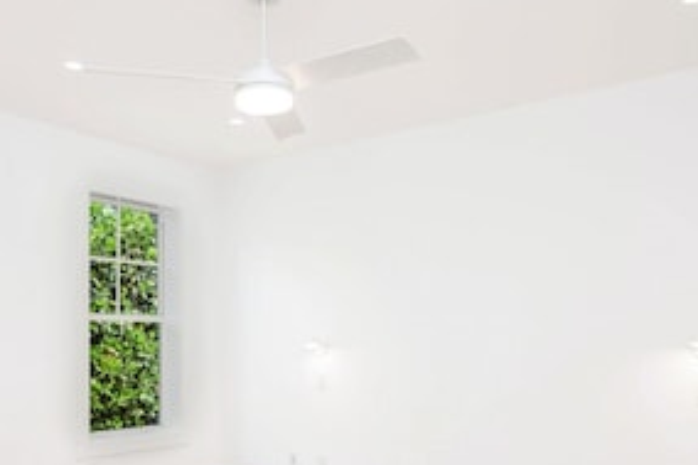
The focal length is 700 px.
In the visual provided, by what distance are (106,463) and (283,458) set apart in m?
1.51

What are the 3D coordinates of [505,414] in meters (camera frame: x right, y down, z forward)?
(1.10, 1.31, 4.91)

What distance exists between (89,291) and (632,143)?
4.08 meters

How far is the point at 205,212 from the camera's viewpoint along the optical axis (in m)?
6.62

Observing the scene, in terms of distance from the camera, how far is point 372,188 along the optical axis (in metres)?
5.82

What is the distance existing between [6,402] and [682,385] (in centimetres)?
452

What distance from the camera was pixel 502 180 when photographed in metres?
5.19

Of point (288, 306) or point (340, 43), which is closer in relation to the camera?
point (340, 43)

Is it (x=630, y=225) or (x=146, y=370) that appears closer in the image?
(x=630, y=225)

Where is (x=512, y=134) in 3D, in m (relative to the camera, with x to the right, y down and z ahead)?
(1.13, -0.65, 5.20)

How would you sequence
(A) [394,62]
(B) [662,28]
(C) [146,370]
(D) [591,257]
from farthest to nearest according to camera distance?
(C) [146,370]
(D) [591,257]
(B) [662,28]
(A) [394,62]

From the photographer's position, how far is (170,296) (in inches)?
249

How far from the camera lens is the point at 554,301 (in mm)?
4841

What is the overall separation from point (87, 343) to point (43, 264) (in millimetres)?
695

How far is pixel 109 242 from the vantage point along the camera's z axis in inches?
231

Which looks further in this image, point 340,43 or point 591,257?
point 591,257

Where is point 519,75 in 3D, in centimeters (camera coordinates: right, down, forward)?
(103, -92, 460)

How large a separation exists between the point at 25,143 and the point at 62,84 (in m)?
0.86

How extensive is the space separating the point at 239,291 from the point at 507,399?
109 inches

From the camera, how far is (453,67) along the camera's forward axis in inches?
175

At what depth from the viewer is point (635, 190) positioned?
466cm

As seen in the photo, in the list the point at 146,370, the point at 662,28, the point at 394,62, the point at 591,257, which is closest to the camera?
the point at 394,62

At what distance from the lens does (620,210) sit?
4692mm
